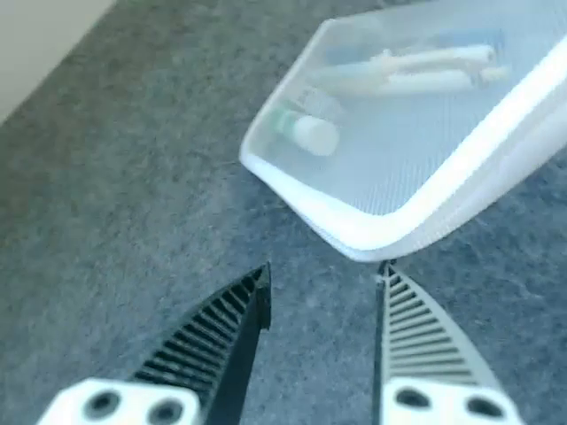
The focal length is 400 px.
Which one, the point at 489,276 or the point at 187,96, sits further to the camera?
the point at 187,96

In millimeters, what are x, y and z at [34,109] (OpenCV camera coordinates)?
(-255, -107, 411)

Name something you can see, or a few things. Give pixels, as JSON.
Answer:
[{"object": "stationery", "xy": [399, 71]}]

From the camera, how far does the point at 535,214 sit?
9.21 inches

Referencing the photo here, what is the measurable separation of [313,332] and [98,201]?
0.732ft

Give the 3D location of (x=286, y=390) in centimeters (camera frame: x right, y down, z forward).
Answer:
(0.2, 11.5, 26.0)

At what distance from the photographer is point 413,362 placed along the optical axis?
81 mm

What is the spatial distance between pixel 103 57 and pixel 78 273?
20.8 centimetres

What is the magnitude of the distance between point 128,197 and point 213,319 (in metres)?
0.27

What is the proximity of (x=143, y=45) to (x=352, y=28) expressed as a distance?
0.657 ft

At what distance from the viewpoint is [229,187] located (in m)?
0.31

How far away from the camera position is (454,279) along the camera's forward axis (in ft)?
0.79

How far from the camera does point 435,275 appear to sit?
0.805 ft

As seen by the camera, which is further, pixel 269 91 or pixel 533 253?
pixel 269 91

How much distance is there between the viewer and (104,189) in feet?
1.17

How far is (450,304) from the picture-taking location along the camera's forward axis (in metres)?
0.24

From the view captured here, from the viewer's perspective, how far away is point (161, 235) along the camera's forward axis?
1.061 feet

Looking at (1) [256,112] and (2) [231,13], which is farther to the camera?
(2) [231,13]
